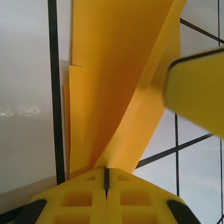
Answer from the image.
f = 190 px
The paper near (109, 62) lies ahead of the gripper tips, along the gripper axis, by 2.9 cm.
